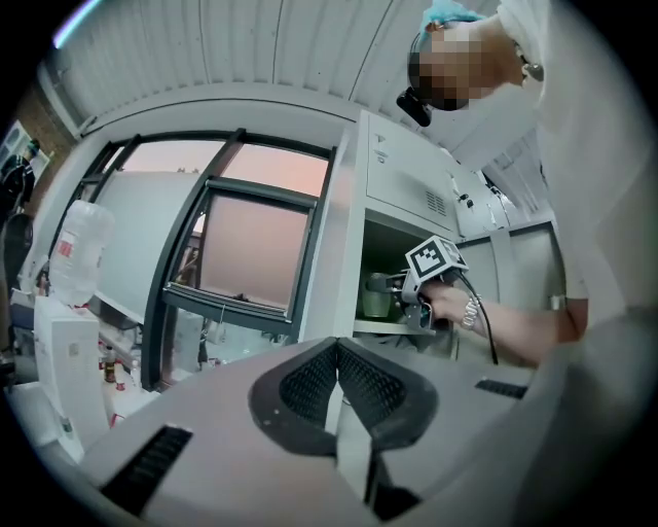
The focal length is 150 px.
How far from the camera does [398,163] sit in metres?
0.361

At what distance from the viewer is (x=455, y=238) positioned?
13.42 inches

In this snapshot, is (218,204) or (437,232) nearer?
(437,232)

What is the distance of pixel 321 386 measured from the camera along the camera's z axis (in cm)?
7.8

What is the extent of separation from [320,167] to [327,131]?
334 mm

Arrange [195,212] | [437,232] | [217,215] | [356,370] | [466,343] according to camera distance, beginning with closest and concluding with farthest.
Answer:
[356,370], [466,343], [437,232], [195,212], [217,215]

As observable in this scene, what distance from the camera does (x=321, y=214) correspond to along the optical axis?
40.41 inches

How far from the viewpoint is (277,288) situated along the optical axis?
102.2cm

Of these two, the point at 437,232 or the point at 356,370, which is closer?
the point at 356,370

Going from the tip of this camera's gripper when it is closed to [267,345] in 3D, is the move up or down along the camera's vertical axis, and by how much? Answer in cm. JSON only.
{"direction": "down", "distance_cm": 50.4}

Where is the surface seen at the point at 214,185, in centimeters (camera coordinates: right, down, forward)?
(-83.2, -54.6, 88.5)

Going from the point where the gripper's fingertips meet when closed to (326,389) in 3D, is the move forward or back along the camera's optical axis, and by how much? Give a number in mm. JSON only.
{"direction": "back", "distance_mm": 28}

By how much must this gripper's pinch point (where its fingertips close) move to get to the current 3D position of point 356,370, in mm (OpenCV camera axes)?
(7, 10, -30)

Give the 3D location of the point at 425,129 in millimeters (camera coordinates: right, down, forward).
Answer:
(945, -1343, 1130)

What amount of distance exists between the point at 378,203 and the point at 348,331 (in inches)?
9.81

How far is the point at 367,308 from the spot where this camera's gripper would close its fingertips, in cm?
26.3

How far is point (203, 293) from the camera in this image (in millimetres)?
749

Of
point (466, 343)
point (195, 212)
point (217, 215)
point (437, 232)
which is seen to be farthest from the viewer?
point (217, 215)

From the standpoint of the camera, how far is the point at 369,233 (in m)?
0.370

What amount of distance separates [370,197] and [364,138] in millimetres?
219

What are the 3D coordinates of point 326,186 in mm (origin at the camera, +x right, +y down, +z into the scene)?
(-37, -576, 1113)

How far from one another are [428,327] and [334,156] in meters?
1.459

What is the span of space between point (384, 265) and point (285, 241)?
716mm

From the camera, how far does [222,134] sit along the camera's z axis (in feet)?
3.541

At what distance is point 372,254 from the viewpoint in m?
0.528

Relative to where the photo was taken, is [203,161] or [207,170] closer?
[207,170]

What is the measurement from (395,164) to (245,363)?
18.80 inches
